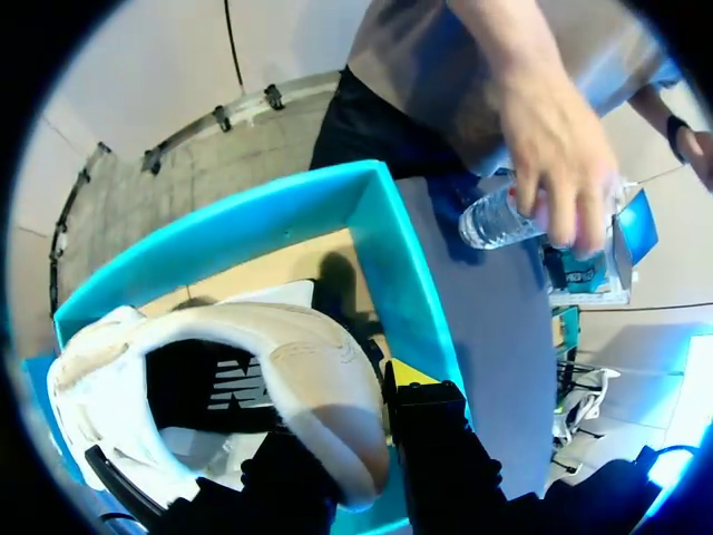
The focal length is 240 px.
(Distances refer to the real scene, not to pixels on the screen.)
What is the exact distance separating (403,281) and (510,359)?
0.934 feet

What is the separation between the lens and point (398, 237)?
14.7 centimetres

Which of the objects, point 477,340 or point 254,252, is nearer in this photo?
point 254,252

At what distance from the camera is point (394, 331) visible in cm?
22.7

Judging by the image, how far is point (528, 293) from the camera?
1.093 feet

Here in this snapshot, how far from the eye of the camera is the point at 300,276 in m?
0.251

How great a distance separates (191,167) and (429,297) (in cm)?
141.1

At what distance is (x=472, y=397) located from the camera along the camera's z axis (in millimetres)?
294

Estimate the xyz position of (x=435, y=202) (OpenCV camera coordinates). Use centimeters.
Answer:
(8.7, -9.9, 30.6)

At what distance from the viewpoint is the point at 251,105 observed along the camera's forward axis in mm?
1002

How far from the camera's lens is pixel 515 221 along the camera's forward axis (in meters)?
0.208

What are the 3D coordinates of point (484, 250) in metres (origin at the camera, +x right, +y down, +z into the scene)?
(0.165, -0.035, 0.317)

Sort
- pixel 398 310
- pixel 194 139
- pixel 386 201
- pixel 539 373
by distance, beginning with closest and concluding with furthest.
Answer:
pixel 386 201 → pixel 398 310 → pixel 539 373 → pixel 194 139

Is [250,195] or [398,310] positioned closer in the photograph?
[250,195]

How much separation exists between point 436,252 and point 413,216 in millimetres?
55

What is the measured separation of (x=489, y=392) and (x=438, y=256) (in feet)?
0.758

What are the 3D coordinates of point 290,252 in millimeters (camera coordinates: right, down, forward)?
(-92, -24, 251)

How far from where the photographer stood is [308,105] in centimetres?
108.4

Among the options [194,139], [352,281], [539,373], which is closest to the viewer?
[352,281]

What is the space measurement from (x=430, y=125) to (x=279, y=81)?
127.9 cm

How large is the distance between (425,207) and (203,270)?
0.280 meters

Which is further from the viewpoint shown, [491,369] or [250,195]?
[491,369]

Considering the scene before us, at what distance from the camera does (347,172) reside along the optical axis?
13.4 centimetres
